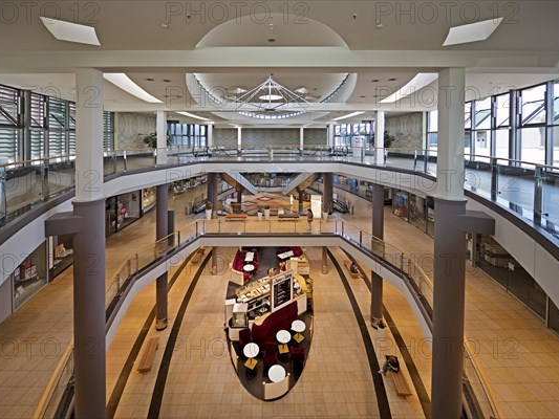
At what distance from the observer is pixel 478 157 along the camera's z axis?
23.1 feet

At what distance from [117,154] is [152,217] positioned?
13156mm

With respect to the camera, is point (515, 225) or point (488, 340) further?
point (488, 340)

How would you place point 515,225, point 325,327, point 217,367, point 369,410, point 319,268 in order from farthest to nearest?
point 319,268, point 325,327, point 217,367, point 369,410, point 515,225

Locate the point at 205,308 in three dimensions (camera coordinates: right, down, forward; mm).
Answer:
(-2563, 3402, 13346)

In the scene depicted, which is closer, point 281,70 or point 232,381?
point 281,70

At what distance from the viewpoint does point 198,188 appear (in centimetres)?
3173

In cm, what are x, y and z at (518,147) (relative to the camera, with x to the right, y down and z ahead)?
(691, -181, 1152)

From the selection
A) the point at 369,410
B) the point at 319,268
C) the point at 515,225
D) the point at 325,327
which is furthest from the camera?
the point at 319,268

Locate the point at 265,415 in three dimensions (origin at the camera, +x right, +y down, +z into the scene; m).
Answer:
(-0.29, 4.34, 8.22)

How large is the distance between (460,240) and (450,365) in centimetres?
204

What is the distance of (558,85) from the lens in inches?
381

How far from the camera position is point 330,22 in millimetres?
4888

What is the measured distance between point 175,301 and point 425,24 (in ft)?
38.5

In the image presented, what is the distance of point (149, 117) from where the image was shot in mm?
22866

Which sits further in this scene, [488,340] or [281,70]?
[488,340]

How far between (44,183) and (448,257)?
20.7ft

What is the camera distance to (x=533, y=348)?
8742 millimetres

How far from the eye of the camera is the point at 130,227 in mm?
18954

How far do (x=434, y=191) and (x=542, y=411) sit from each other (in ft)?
13.4

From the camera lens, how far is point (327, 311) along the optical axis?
13.2 metres

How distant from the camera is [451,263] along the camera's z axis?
608cm

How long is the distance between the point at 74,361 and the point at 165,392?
3.22 meters
